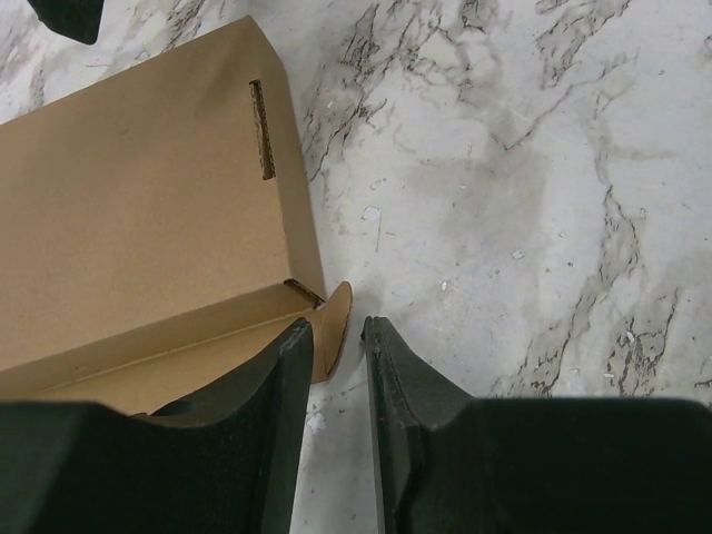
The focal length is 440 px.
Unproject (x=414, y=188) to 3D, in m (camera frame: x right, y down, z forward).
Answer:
(0.022, -0.034, 0.176)

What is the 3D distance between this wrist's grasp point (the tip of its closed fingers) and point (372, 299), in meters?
0.02

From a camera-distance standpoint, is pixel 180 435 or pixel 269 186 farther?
pixel 269 186

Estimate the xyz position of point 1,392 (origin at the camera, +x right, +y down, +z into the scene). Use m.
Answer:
(-0.144, 0.048, 0.173)

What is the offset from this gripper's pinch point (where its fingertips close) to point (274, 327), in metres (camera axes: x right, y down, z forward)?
(-0.025, 0.002, 0.016)

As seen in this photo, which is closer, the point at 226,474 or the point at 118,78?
the point at 226,474

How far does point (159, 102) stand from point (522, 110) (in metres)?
0.15

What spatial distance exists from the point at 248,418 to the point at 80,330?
119 millimetres

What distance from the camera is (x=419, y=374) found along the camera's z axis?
94mm

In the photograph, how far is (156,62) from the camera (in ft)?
0.65

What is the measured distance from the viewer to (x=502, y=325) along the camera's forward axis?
0.15 m

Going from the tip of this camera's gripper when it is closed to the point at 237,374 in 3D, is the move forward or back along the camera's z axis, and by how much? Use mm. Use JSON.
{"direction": "back", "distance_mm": 55}

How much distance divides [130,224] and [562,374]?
16.3 cm

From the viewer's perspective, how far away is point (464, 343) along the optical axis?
0.492 feet

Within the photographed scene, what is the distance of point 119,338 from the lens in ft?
0.51

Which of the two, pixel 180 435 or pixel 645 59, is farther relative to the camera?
pixel 645 59

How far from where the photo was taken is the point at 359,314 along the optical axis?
0.16m

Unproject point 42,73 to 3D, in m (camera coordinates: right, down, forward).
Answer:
(-0.204, -0.128, 0.278)

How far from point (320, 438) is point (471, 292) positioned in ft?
0.24

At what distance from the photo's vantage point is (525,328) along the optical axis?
146 millimetres

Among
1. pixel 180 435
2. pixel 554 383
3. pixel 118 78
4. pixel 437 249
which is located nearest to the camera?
pixel 180 435

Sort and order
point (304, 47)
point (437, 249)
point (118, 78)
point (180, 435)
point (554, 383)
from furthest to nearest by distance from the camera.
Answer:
point (304, 47) > point (118, 78) > point (437, 249) > point (554, 383) > point (180, 435)

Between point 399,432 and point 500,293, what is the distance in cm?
10.6

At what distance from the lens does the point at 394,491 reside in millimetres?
66

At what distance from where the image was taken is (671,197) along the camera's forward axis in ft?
0.49

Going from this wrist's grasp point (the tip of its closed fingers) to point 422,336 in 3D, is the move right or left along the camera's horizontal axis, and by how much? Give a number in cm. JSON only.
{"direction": "right", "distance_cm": 2.9}
